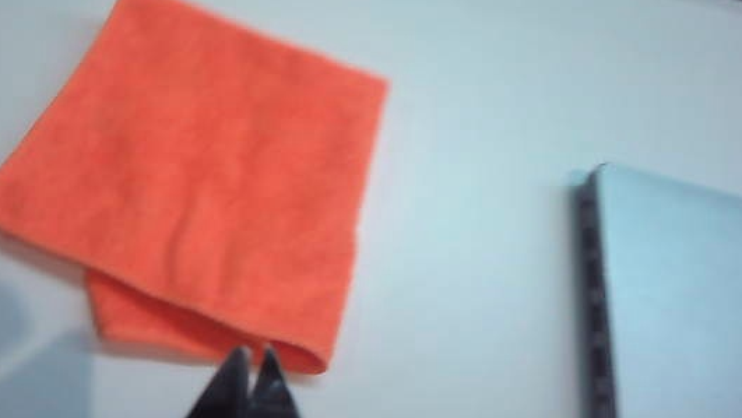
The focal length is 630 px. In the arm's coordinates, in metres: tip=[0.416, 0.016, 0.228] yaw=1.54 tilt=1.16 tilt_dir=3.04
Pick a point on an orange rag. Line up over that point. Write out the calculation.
Orange rag: at (193, 210)
Going straight down, the gripper lands: below the image
Offset right in the image ≈ -0.021 m
Offset up in the image ≈ 0.115 m
Image right, in the arm's axes = (cos(yaw), sin(yaw)) = (cos(1.54), sin(1.54)) = (0.031, 1.000)
Image up, in the arm's axes = (-sin(yaw), cos(yaw)) = (-1.000, 0.031)
Move = offset right × image right + offset up × image up = -0.021 × (0.031, 1.000) + 0.115 × (-1.000, 0.031) = (-0.116, -0.017) m
Target = tip + move = (0.416, 0.016) + (-0.116, -0.017) = (0.300, -0.001) m
Length of the move = √((-0.116)² + (-0.017)²) = 0.117 m
Lined up already (within 0.02 m)? 0.117 ≥ 0.02, so no
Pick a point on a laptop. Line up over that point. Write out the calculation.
Laptop: at (667, 308)
Going straight down, the gripper lands: below the image
Offset right in the image ≈ 0.207 m
Offset up in the image ≈ 0.088 m
Image right, in the arm's axes = (cos(yaw), sin(yaw)) = (cos(1.54), sin(1.54)) = (0.031, 1.000)
Image up, in the arm's axes = (-sin(yaw), cos(yaw)) = (-1.000, 0.031)
Move = offset right × image right + offset up × image up = 0.207 × (0.031, 1.000) + 0.088 × (-1.000, 0.031) = (-0.082, 0.210) m
Target = tip + move = (0.416, 0.016) + (-0.082, 0.210) = (0.334, 0.226) m
Length of the move = √((-0.082)² + 0.210²) = 0.225 m
Lined up already (within 0.02 m)? 0.225 ≥ 0.02, so no
